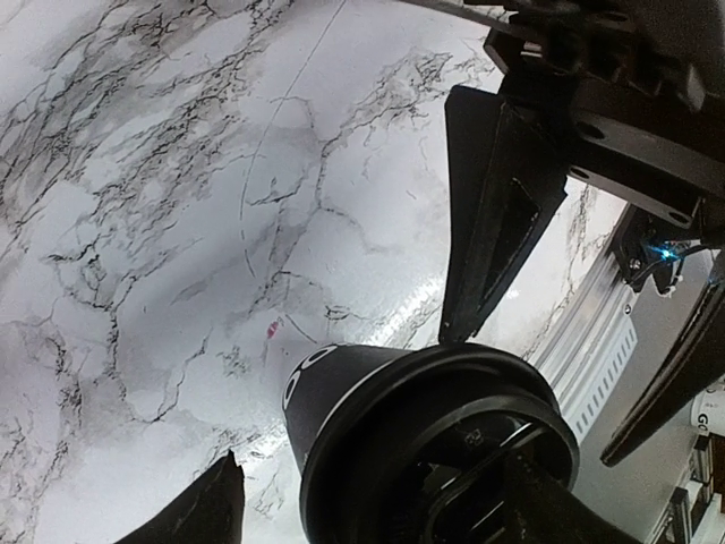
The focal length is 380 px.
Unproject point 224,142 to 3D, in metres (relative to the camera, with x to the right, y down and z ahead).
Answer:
(-0.076, -0.073, 0.184)

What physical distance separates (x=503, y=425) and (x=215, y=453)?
0.156 meters

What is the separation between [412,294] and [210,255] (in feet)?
0.383

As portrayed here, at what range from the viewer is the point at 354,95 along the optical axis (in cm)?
21.4

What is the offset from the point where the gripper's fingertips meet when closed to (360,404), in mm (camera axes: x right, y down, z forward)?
(-3, -22, 0)

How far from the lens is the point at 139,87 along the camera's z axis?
163mm

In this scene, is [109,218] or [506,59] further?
[109,218]

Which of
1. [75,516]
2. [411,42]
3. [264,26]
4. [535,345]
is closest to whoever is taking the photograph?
[75,516]

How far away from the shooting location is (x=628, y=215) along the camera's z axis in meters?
0.332

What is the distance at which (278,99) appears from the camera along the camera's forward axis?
0.640 feet

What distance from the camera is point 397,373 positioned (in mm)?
98

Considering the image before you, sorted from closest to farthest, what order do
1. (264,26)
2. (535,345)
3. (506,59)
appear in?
(506,59) → (264,26) → (535,345)

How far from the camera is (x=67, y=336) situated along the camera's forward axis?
148mm

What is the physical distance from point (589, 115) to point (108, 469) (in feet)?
0.819

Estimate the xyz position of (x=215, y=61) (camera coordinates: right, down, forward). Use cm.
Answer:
(-8.7, -12.3, 18.0)

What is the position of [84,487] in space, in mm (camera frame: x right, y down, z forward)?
(-154, 112, 145)

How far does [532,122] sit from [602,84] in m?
0.033

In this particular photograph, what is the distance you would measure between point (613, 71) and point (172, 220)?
0.189m

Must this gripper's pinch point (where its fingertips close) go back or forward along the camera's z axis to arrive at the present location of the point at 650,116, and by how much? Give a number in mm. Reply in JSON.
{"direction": "back", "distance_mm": 30}

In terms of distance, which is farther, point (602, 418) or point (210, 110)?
point (602, 418)

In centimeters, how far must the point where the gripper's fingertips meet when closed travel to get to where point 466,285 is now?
6.3

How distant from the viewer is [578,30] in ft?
0.238

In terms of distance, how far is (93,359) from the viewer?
15.4cm

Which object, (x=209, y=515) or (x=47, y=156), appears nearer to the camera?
(x=209, y=515)

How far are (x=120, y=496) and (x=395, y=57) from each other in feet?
1.033

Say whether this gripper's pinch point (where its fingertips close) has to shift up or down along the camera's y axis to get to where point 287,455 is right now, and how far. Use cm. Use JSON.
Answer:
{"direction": "down", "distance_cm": 4.3}

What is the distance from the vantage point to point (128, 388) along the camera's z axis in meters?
0.161
